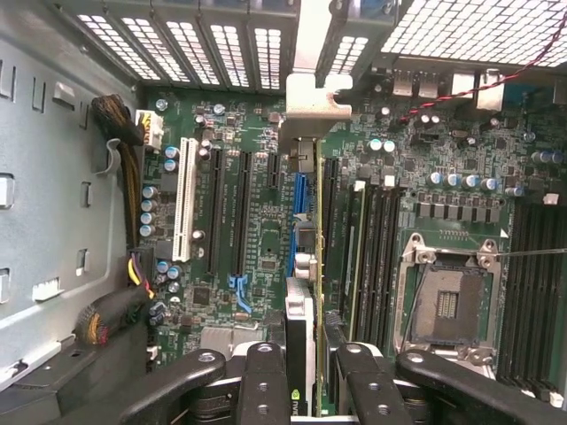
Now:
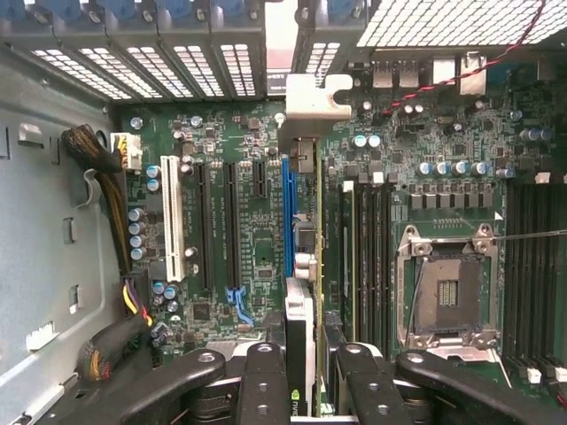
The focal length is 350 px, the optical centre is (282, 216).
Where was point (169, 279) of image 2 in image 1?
[174, 258]
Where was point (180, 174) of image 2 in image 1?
[197, 158]
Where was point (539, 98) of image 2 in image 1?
[554, 123]
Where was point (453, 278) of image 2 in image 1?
[454, 290]
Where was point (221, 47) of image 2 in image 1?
[256, 30]
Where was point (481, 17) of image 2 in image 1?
[504, 32]
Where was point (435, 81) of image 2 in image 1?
[453, 93]
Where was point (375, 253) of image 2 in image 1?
[379, 256]
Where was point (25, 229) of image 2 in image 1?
[47, 182]
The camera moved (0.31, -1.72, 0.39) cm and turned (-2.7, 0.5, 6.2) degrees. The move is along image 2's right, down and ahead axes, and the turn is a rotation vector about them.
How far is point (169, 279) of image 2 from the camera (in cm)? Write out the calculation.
In image 1: (174, 258)
Lens distortion: small
Corrected for the turn = (174, 258) rotated by (2.7, -0.5, -6.2) degrees = (176, 253)
Parallax in y = 253 - 279 = -26 px
Pixels from centre = 253 - 216 = 37 px
Depth = (focal length · move down - pixels from centre · move ahead) / parallax = (350 · (-1.72) - 37 · 0.39) / (-26) = (-602 - 14.43) / (-26) = -616.43 / (-26) = 23.7 cm
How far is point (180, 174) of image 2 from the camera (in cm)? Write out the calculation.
In image 1: (197, 158)
Lens distortion: small
Corrected for the turn = (197, 158) rotated by (2.7, -0.5, -6.2) degrees = (186, 151)
Parallax in y = 151 - 174 = -23 px
Pixels from centre = 151 - 216 = -65 px
Depth = (focal length · move down - pixels from centre · move ahead) / parallax = (350 · (-1.72) - (-65) · 0.39) / (-23) = (-602 - (-25.35)) / (-23) = -576.65 / (-23) = 25.1 cm
